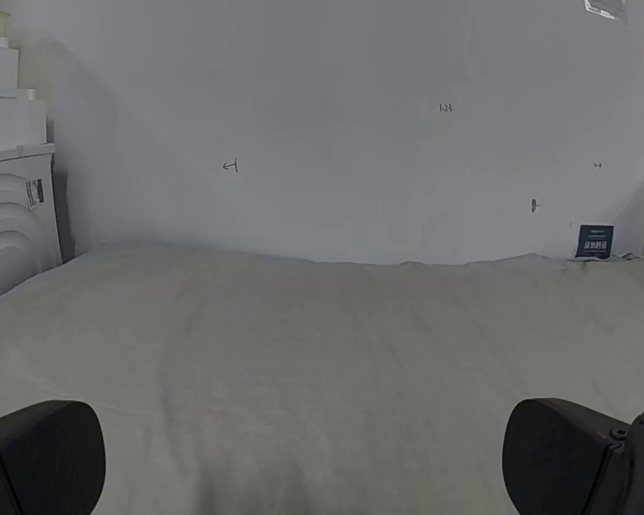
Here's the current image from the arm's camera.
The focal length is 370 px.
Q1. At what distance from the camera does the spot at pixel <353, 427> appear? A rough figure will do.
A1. Approx. 42 cm

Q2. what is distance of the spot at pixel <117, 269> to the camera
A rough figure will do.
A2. Approx. 84 cm

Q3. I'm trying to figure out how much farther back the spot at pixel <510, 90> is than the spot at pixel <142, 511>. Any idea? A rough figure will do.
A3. Approx. 68 cm

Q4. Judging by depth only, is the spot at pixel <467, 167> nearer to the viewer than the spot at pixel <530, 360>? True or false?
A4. False

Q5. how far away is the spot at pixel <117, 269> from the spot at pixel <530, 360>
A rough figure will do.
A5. Approx. 93 cm

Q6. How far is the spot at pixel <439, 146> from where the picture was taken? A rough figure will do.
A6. Approx. 101 cm

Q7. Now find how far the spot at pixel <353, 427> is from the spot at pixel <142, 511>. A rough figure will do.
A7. Approx. 26 cm

